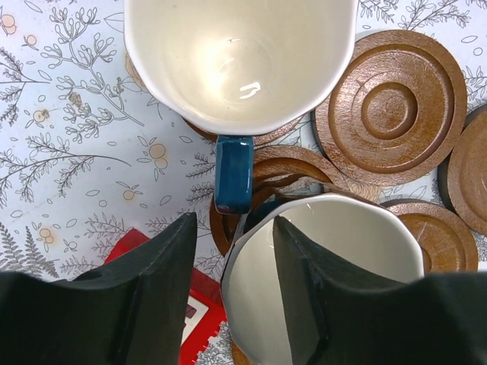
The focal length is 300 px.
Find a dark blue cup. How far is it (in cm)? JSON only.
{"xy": [233, 148], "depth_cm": 12.1}
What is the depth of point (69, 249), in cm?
24.4
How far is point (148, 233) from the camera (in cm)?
24.1
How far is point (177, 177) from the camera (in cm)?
23.3
